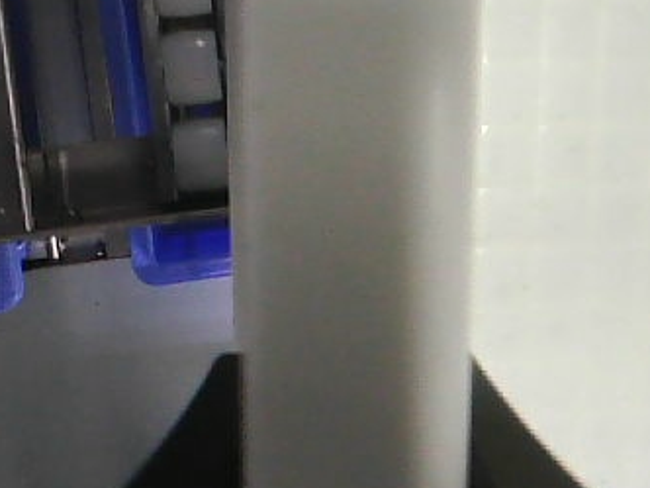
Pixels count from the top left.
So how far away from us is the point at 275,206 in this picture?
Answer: It's 7.2 cm away.
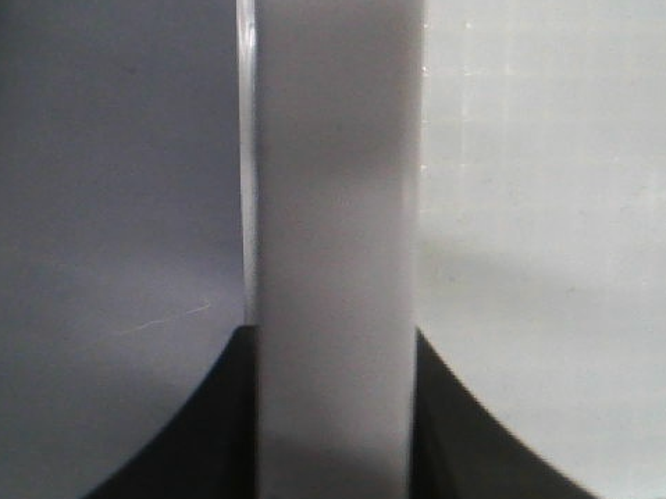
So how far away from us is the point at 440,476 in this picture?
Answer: It's 7.6 cm away.
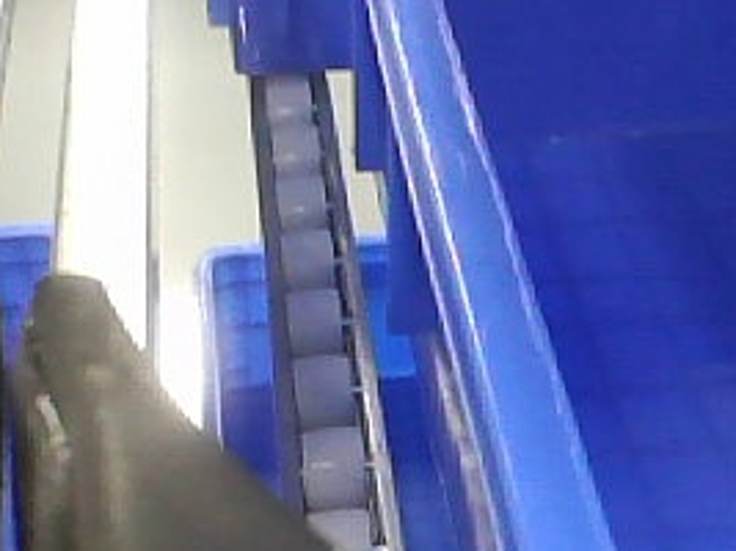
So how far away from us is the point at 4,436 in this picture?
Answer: It's 11.2 cm away.
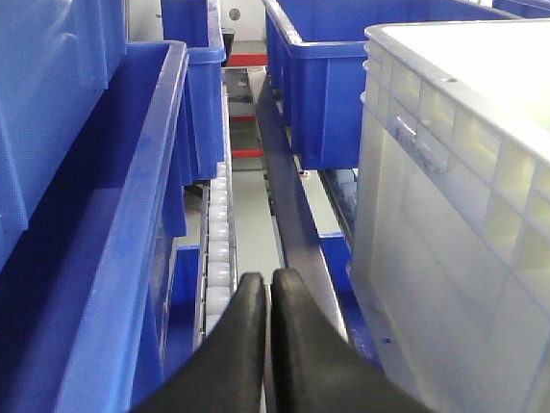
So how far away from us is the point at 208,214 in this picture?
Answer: It's 55.1 cm away.
